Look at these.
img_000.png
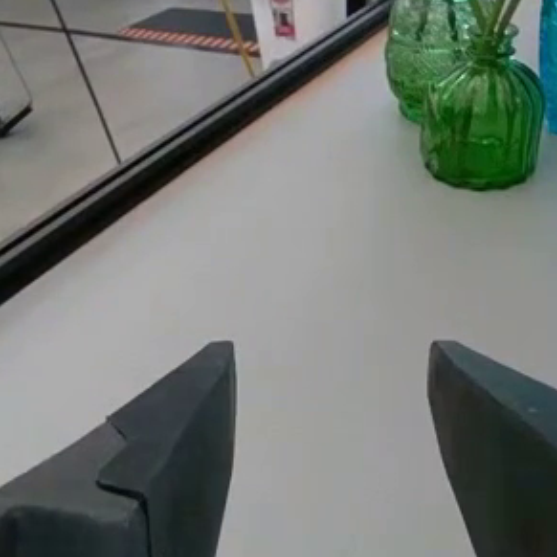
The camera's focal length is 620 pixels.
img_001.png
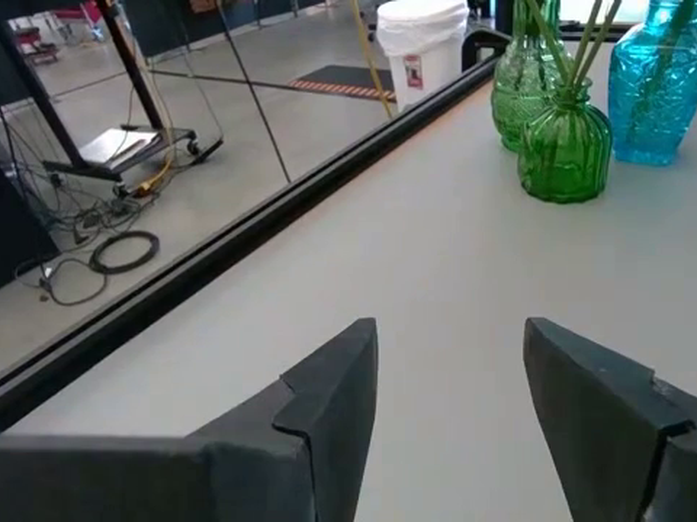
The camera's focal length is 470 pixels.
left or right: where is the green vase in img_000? right
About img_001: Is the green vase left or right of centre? right
